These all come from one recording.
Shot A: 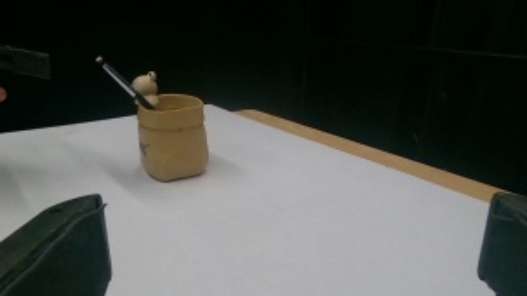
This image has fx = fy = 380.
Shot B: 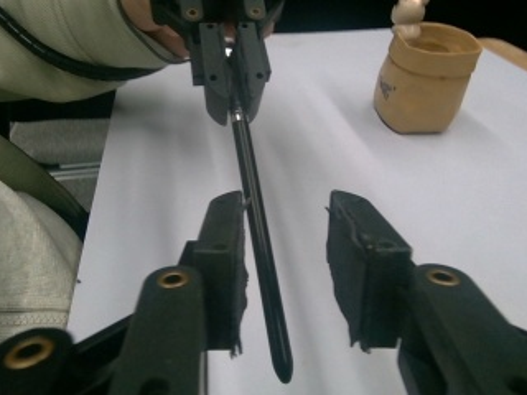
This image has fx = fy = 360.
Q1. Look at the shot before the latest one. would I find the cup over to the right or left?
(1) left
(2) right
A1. 1

